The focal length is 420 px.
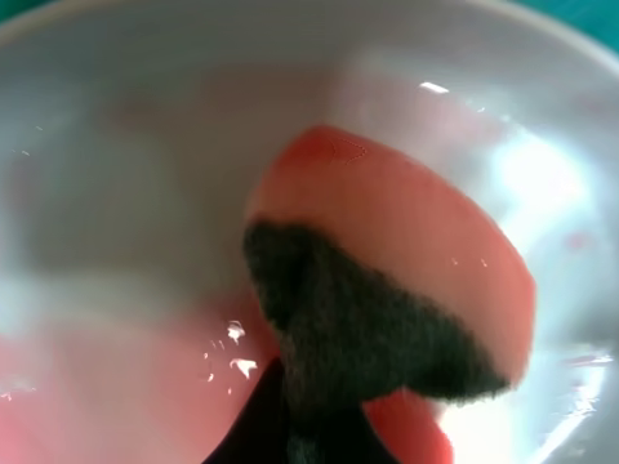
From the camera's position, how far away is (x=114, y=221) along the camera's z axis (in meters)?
0.090

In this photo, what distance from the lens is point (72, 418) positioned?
0.104 meters

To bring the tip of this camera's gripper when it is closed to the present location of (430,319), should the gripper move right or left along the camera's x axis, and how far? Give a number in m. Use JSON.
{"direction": "right", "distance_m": 0.031}

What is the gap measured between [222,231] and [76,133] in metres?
0.035

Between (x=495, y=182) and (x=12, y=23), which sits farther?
(x=495, y=182)

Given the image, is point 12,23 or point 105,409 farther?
point 105,409

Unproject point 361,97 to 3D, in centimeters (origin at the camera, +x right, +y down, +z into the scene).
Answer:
(1.0, -2.6, 8.1)

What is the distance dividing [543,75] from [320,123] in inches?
1.69

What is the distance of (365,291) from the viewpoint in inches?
3.64

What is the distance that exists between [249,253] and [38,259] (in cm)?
4.7

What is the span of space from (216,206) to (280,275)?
0.80 inches

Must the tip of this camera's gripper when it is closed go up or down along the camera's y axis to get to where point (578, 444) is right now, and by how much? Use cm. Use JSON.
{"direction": "down", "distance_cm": 2.4}

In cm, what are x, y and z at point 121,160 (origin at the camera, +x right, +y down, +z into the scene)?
(-3.9, -1.5, 8.5)

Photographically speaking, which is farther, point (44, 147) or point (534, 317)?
point (534, 317)

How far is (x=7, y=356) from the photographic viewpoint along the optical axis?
0.098 meters

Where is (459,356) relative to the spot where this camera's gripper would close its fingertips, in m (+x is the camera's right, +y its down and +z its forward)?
(0.040, -0.003, 0.008)

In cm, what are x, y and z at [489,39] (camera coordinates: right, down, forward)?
(3.2, -3.4, 7.4)

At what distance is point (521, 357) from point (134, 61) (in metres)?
0.112

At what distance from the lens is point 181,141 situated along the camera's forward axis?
8.5 centimetres

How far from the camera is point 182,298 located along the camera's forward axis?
9.8cm

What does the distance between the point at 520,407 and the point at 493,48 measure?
9.2 centimetres

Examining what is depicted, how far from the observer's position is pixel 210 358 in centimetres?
10.3

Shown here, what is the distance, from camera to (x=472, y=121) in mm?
85

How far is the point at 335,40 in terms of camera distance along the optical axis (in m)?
0.074

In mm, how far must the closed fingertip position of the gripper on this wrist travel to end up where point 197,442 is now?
36
